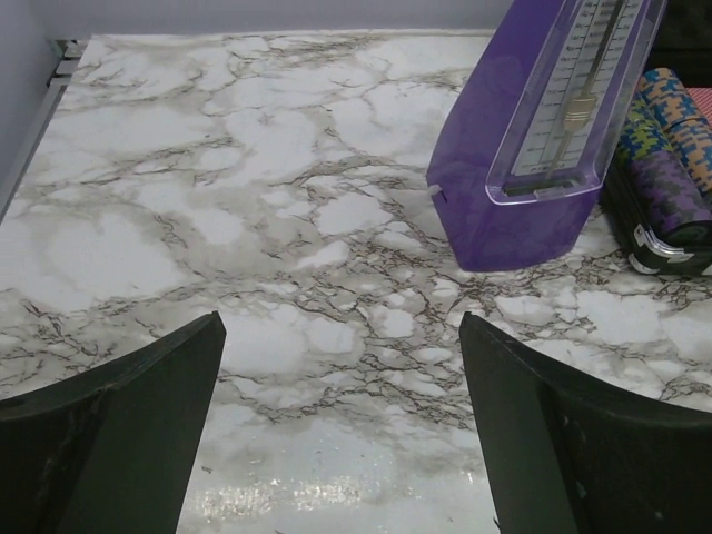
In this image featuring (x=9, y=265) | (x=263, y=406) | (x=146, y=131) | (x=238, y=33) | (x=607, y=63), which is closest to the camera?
(x=607, y=63)

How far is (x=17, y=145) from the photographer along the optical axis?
0.384 meters

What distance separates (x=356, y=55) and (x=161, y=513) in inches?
17.77

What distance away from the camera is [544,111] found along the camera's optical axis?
0.238 meters

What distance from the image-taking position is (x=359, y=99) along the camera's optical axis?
0.415 metres

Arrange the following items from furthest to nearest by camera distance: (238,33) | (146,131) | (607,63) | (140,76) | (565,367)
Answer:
(238,33), (140,76), (146,131), (607,63), (565,367)

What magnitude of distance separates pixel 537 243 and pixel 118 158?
0.343 metres

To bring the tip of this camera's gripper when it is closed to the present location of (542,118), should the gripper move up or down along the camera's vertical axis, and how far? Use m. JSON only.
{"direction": "up", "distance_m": 0.104}

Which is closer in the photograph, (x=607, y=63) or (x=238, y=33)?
(x=607, y=63)

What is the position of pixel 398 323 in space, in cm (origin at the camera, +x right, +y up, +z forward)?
(2.7, -3.4, 29.5)

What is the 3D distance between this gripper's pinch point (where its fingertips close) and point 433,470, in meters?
0.145

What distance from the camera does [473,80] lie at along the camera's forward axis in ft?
0.908

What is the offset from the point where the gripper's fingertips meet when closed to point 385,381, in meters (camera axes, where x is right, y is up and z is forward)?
(0.023, -0.050, 0.125)

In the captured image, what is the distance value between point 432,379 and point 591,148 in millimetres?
170

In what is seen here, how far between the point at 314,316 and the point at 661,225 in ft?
0.820

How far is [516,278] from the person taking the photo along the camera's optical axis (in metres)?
0.317

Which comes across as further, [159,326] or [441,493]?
[159,326]

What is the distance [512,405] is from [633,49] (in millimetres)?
213

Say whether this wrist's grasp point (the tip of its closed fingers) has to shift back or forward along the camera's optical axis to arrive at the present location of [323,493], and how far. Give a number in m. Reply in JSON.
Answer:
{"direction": "forward", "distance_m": 0.091}

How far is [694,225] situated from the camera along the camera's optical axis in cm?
29.5

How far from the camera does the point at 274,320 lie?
0.293 m

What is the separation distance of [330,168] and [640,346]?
0.265 m

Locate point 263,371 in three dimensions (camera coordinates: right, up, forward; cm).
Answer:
(-6.0, -6.2, 27.5)

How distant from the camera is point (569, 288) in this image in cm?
31.4

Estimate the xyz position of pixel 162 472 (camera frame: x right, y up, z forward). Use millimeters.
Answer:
(-48, -49, 106)

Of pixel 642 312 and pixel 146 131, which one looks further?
pixel 146 131

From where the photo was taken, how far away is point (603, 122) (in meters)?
0.248
